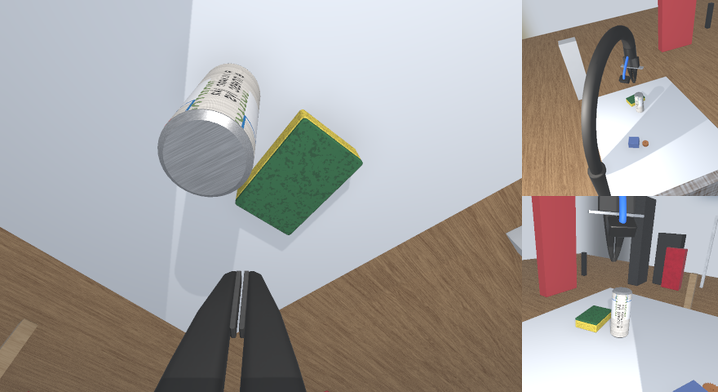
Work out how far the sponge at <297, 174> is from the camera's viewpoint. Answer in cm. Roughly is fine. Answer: It's about 28 cm away.
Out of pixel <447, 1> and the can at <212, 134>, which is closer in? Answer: It looks like the can at <212, 134> is nearer.
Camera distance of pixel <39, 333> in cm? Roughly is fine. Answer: 177 cm from the camera.
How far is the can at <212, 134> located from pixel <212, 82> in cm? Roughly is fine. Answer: That's roughly 6 cm.
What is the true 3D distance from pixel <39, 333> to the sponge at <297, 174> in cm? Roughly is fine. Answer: My estimate is 217 cm.
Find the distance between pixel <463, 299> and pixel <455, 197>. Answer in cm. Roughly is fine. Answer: Best guess: 152 cm.
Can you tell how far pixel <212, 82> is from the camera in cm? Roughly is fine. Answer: I'd say 20 cm.
